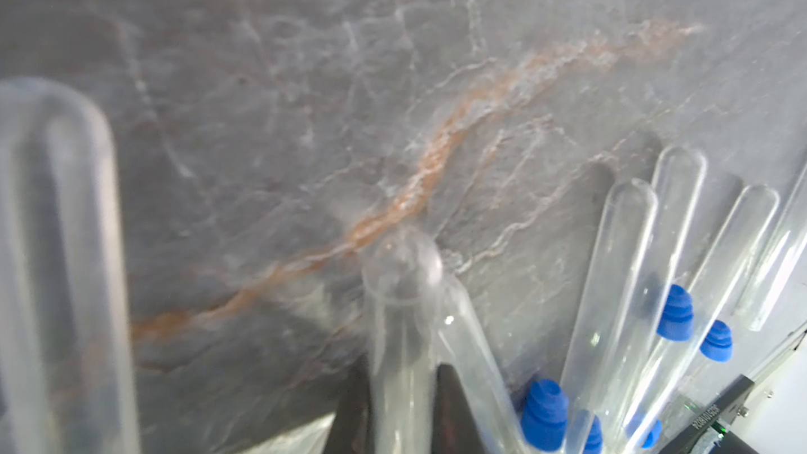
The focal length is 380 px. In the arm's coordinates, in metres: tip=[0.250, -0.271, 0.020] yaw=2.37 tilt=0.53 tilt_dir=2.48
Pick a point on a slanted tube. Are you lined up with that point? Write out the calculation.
Slanted tube: at (51, 339)
Where the gripper would land: (389, 386)
Gap right in the picture ≈ -0.057 m
Gap up in the picture ≈ 0.041 m
Picture right, in the arm's axes = (cos(yaw), sin(yaw)) = (cos(2.37), sin(2.37)) = (-0.717, 0.697)
Picture up, in the arm's axes = (-sin(yaw), cos(yaw)) = (-0.697, -0.717)
Move = gap right × picture right + gap up × picture up = -0.057 × (-0.717, 0.697) + 0.041 × (-0.697, -0.717) = (0.012, -0.069) m
New position = tip + move = (0.250, -0.271) + (0.012, -0.069) = (0.262, -0.340) m
Distance to move = √(0.012² + (-0.069)²) = 0.070 m
Lined up (within 0.02 m)? 0.070 ≥ 0.02, so no
